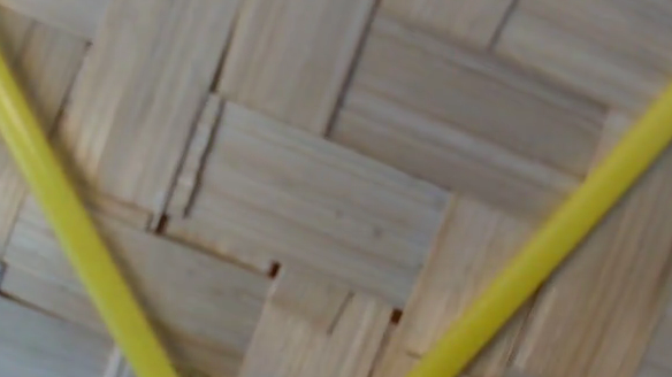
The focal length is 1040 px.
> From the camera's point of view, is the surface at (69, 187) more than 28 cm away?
nope
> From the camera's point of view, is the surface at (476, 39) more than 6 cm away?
yep
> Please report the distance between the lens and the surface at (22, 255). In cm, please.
12.2
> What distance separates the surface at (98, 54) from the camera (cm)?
12.1
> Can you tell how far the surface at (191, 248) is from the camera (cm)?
12.2
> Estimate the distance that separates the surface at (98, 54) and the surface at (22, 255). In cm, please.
2.5
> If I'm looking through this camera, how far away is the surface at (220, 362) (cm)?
12.4
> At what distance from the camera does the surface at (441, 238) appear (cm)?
12.6
